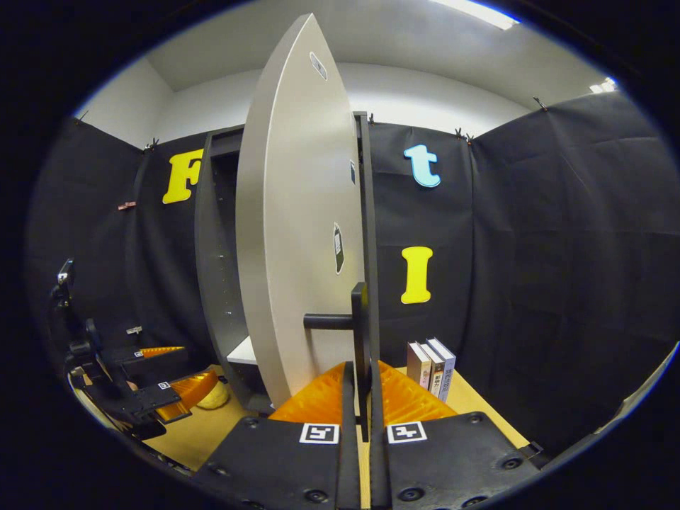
How much farther off is the point at column 450, row 200 than the point at column 548, row 236?
=> Just about 0.391 m.
How much farther off is the point at column 467, row 220 than the point at column 434, row 363?
=> Just about 0.485 m.
How far off is the point at column 447, row 344 from whoever took this picture?
=> 0.980 m from the camera.
what depth is the point at column 474, row 318 at
=> Roughly 0.940 m.
From the camera, how far is the point at column 429, row 326?
=> Roughly 0.981 m.
how far the point at column 450, row 200 from the point at column 434, row 363
=> I'd say 0.849 m.
